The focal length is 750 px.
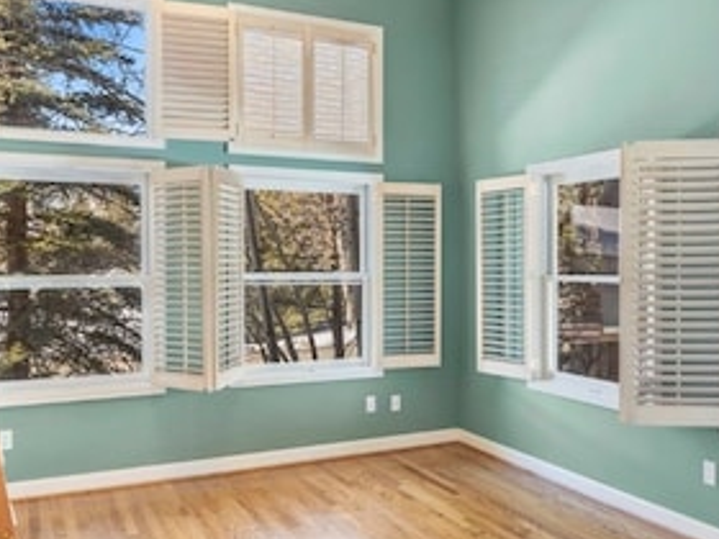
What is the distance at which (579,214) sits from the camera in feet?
15.1

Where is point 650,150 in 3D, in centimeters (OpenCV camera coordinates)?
(140, -57, 353)

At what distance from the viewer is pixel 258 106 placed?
493cm

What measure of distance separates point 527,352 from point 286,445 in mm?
1733

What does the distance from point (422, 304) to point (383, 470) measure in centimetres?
124

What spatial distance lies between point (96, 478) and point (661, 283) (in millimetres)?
3416

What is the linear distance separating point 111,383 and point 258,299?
1.08m

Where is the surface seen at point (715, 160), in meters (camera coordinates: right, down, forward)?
(1.67, -0.51, 3.42)

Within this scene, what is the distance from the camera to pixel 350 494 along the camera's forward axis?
442 centimetres

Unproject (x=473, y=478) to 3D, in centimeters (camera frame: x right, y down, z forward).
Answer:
(73, 132, 467)

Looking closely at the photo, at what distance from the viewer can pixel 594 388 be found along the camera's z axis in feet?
14.4

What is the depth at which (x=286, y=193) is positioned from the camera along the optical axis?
523cm

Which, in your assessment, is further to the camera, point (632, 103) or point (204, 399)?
point (204, 399)

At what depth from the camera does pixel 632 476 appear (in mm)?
3982

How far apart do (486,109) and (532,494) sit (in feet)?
8.61

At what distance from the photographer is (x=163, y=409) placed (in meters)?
4.75

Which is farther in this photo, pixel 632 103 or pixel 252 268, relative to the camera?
pixel 252 268

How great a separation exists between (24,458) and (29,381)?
1.45 ft

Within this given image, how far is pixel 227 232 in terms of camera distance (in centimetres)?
462

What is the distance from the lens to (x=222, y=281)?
4597 mm
